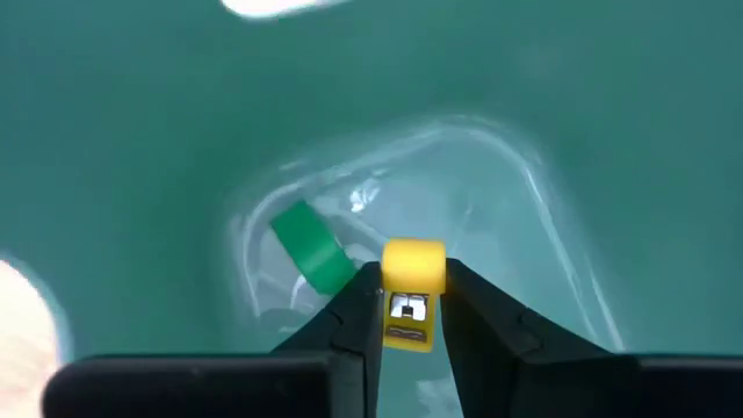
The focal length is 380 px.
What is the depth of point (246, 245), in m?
0.166
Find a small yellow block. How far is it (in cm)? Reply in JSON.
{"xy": [411, 279], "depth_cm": 9.6}
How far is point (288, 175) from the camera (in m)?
0.174
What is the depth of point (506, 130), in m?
0.178
